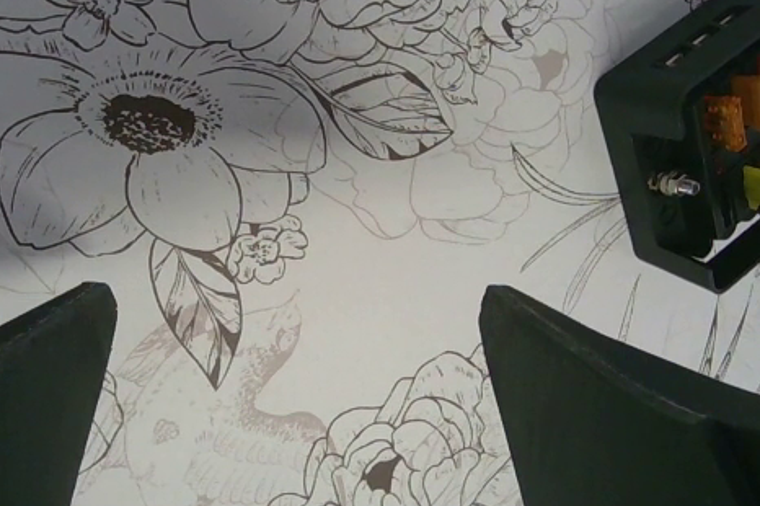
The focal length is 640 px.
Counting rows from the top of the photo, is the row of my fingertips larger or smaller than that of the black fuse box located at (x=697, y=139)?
larger
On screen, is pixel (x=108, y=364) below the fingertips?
yes
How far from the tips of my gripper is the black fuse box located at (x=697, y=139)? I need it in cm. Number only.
15.3
